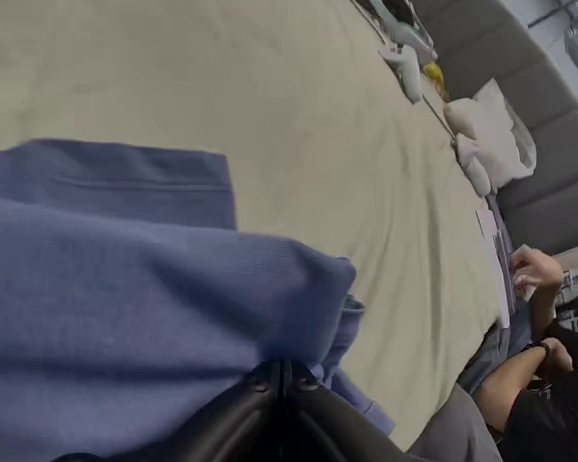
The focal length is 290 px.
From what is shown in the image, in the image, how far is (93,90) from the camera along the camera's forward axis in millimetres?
99

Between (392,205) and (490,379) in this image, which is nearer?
(392,205)

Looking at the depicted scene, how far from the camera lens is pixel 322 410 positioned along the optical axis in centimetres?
7.0

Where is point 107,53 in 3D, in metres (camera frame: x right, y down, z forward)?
(-0.091, -0.091, 0.108)

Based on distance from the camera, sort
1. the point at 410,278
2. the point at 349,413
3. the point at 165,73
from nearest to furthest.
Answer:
the point at 349,413, the point at 165,73, the point at 410,278

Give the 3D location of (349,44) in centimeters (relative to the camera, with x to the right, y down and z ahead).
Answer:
(8.3, -25.6, 33.5)

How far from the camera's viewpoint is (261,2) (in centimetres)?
23.1

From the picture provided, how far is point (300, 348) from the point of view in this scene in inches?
4.09

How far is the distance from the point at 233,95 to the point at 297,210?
0.250ft

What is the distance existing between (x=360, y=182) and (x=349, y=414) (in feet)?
0.534

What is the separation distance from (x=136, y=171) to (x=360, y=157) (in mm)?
166

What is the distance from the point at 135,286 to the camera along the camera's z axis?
80mm

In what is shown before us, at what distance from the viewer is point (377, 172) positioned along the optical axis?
0.225 metres

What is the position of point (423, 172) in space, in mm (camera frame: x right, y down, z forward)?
(152, -68, 300)

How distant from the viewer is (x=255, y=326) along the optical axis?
100 mm

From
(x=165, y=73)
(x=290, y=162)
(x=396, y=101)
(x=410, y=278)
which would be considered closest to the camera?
(x=165, y=73)

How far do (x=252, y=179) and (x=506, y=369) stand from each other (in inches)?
21.94

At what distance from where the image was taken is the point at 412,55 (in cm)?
41.8

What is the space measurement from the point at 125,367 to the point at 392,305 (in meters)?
0.162

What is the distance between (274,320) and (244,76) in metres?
0.148

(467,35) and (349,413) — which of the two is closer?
(349,413)

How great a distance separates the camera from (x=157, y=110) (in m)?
0.119
